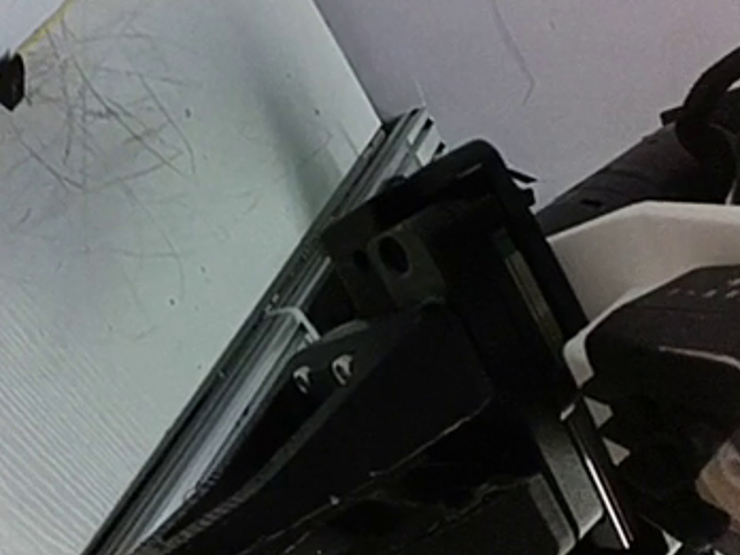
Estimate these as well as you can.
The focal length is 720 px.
Looking through the camera, the point at (207,526) is about 11.8 cm away.
In the real scene, the point at (320,141) and the point at (313,449) are separated by 49.4 cm, point to point.
Given the point at (728,256) and the point at (313,449), the farther one from the lens is the point at (313,449).
The point at (647,439) sits 10.4 cm from the camera.
Seen from the camera, the point at (320,141) lies at a depth of 59.3 cm.
Of the point at (320,379) and the point at (141,407), the shallower in depth is the point at (320,379).
